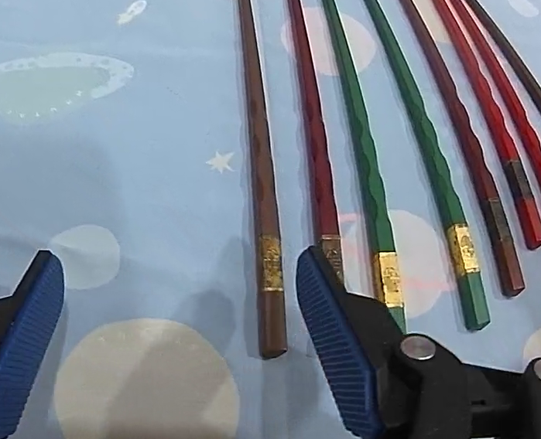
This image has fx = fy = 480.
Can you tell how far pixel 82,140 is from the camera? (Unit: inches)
Approx. 6.6in
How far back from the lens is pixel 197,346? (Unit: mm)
Approx. 142mm
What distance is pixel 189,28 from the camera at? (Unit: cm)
Approx. 20.5cm
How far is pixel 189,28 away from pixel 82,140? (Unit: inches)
Approx. 3.1in
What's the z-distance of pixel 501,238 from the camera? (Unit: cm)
Approx. 17.4cm
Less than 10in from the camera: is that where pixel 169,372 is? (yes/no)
Yes
